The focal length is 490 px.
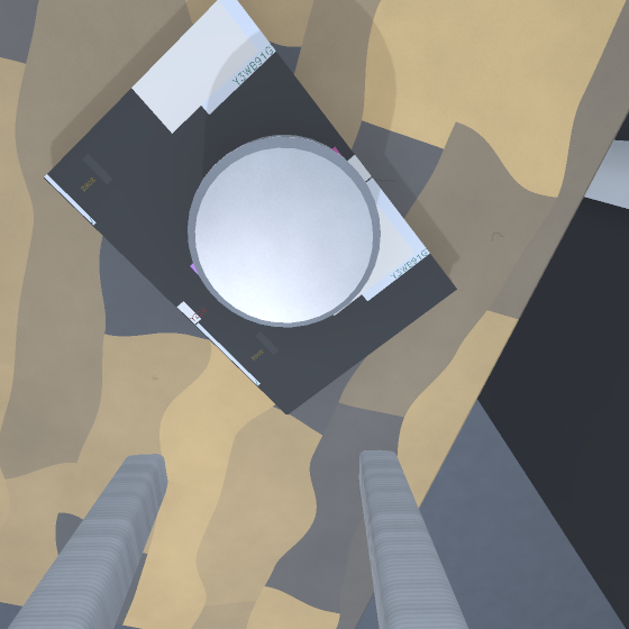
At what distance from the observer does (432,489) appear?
1.487 meters

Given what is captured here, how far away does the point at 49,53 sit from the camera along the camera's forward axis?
0.731ft

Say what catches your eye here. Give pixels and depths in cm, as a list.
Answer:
- can (283, 231): 21.1 cm
- book (164, 170): 23.3 cm

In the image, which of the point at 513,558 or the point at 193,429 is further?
the point at 513,558

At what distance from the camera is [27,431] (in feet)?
0.975

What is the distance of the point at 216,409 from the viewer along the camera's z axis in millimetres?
296

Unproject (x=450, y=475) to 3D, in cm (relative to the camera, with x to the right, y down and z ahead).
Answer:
(41.0, 48.4, 147.0)

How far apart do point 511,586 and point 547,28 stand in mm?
1862

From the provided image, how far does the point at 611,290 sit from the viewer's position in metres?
0.718

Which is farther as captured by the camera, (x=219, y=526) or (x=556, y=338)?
(x=556, y=338)

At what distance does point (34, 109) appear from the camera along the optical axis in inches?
9.10

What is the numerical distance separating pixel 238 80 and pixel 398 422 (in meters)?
0.211

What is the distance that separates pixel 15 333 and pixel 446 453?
267mm

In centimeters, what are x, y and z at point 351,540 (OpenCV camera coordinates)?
(2.5, 15.7, 34.0)

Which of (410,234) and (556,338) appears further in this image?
(556,338)

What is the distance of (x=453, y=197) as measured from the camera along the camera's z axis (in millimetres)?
254

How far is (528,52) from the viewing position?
230 mm

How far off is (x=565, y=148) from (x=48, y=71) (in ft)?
0.825
